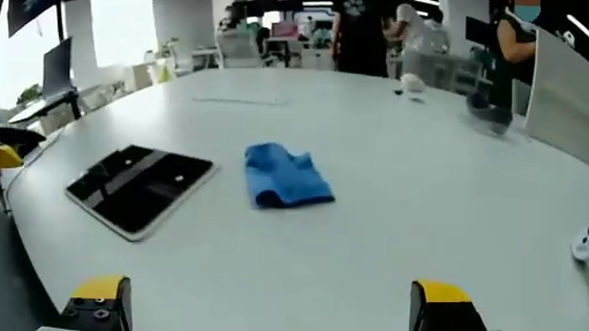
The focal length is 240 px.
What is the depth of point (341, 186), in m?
0.280
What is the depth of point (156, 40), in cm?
474.8
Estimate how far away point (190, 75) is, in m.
1.157
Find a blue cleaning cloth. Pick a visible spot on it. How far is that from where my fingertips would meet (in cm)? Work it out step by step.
Where the fingertips would meet: pixel (281, 273), depth ≈ 12.8 cm
Blue cleaning cloth: pixel (282, 179), depth ≈ 27.0 cm
Ahead = object depth - fingertip depth = 27.0 - 12.8 = 14.2 cm
Right of the fingertips ≈ 1.3 cm
Down from the fingertips ≈ -4.9 cm
Straight-line distance = sqrt(ahead^2 + right^2 + down^2) = sqrt(14.2^2 + 1.3^2 + (-4.9)^2) = 15.1 cm
